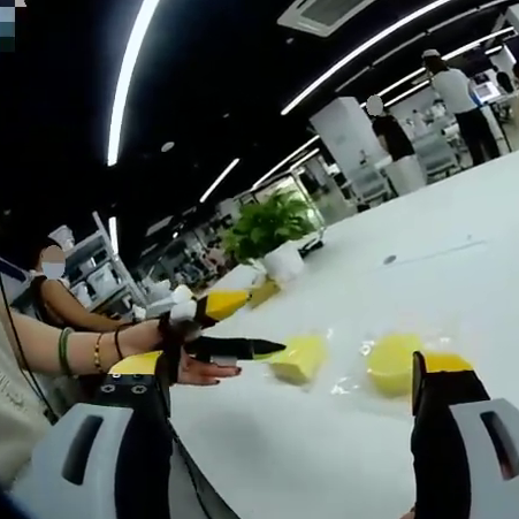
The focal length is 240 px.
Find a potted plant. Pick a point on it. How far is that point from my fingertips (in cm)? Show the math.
Where the fingertips would meet: pixel (311, 348), depth ≈ 12.8 cm
Potted plant: pixel (267, 227), depth ≈ 86.1 cm
Forward = object depth - fingertip depth = 86.1 - 12.8 = 73.3 cm
Right of the fingertips ≈ -9.4 cm
Down from the fingertips ≈ -13.4 cm
Straight-line distance = √(forward² + right² + down²) = √(73.3² + (-9.4)² + (-13.4)²) = 75.1 cm
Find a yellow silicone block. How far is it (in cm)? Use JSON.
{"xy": [297, 363], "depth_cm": 35.4}
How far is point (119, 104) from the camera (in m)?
1.455
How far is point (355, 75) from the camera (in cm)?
437.6
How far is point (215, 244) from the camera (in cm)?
554.1
